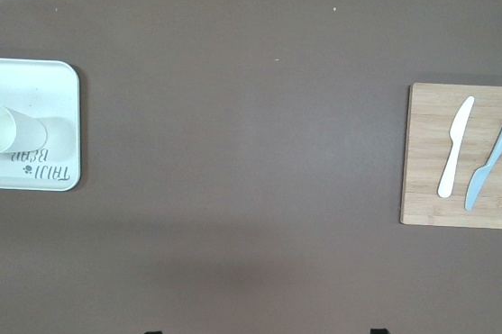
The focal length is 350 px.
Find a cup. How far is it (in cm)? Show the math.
Pixel: (22, 133)
Edge pixels: (23, 114), (23, 150)
Span in the image = 150 - 114 = 36 px
Physical span ~ 5.8 cm
Distance from the camera = focal length * physical span / span in the image = 350 * 5.8 / 36 = 56.4 cm
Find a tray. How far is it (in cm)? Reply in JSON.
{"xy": [41, 90], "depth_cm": 59.6}
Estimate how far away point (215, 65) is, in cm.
59.1
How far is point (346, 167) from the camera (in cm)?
60.4
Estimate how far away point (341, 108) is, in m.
0.59
